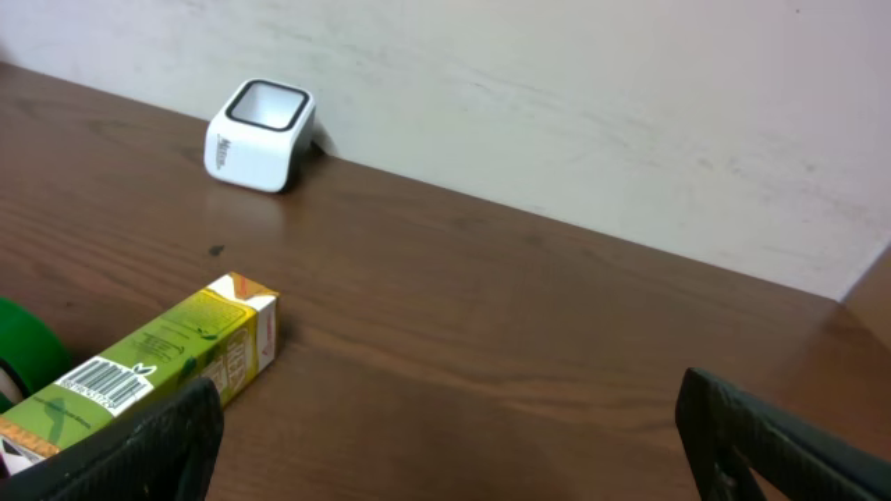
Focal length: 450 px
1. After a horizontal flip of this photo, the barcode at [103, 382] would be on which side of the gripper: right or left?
right
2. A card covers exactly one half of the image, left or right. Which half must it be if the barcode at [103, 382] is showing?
right
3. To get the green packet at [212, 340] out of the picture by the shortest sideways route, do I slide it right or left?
left
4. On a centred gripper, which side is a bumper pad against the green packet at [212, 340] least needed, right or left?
right
